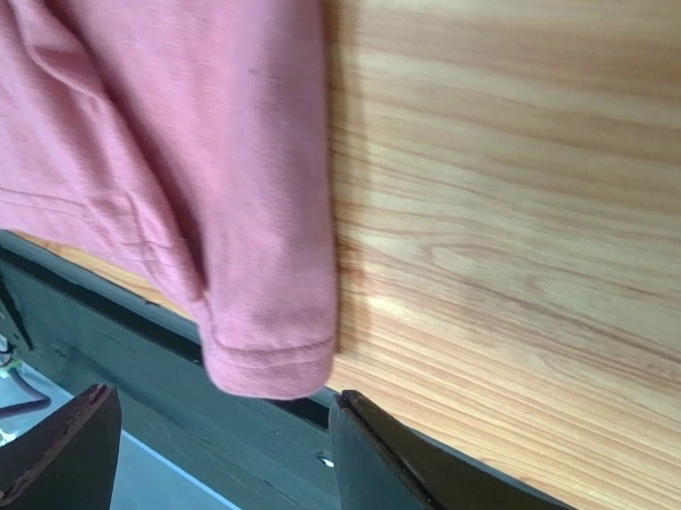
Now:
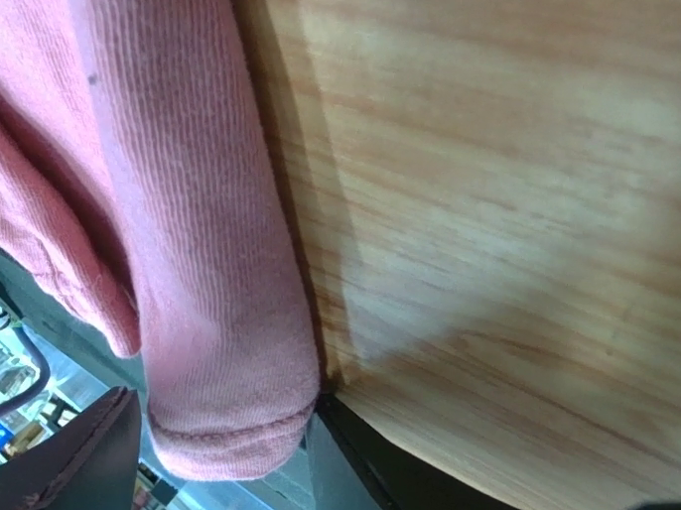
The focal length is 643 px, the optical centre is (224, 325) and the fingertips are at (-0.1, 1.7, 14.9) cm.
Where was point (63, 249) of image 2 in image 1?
[159, 218]
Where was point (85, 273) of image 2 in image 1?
[173, 236]
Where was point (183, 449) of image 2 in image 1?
[236, 364]
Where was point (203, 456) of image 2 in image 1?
[250, 371]
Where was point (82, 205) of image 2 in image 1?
[173, 193]
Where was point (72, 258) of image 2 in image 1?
[166, 225]
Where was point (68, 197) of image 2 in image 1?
[164, 186]
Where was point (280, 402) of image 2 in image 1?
[309, 326]
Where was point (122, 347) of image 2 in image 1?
[189, 295]
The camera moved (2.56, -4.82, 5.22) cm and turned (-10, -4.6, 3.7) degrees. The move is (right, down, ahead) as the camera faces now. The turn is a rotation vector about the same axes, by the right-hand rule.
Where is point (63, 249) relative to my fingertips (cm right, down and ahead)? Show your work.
In image 1: (159, 218)
Lens distortion: small
Corrected for the turn = (159, 218) rotated by (10, 4.6, -3.7) degrees = (198, 102)
Shift in y = 102 − 249 = -147 px
Pixels from centre = 102 − 325 = -223 px
Depth = (focal length × move down − pixels from centre × move ahead) ÷ shift = (643 × (-4.82) − (-223) × 5.22) ÷ (-147) = (-3099.26 − (-1164.06)) ÷ (-147) = -1935.2 ÷ (-147) = 13.2 cm
Right of the camera = (x − centre x) × depth ÷ focal length = (63 − 224) × 13.2 ÷ 643 = -3.3 cm
Down from the camera = (y − centre y) × depth ÷ focal length = (249 − 325) × 13.2 ÷ 643 = -1.6 cm
From the fingertips = (right, down, depth) − fingertips = (-3.3, -1.6, 13.2) − (-0.1, 1.7, 14.9) = (-3.2, -3.3, -1.7) cm
Between the fingers? no
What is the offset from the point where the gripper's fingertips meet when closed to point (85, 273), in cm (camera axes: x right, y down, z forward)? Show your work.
In image 1: (173, 236)
Lens distortion: small
Corrected for the turn = (173, 236) rotated by (10, 4.6, -3.7) degrees = (214, 120)
Shift in y = 120 − 273 = -153 px
Pixels from centre = 120 − 325 = -205 px
Depth = (focal length × move down − pixels from centre × move ahead) ÷ shift = (643 × (-4.82) − (-205) × 5.22) ÷ (-153) = (-3099.26 − (-1070.1)) ÷ (-153) = -2029.16 ÷ (-153) = 13.3 cm
Right of the camera = (x − centre x) × depth ÷ focal length = (85 − 224) × 13.3 ÷ 643 = -2.9 cm
Down from the camera = (y − centre y) × depth ÷ focal length = (273 − 325) × 13.3 ÷ 643 = -1.1 cm
From the fingertips = (right, down, depth) − fingertips = (-2.9, -1.1, 13.3) − (-0.1, 1.7, 14.9) = (-2.8, -2.8, -1.6) cm
Between the fingers? no
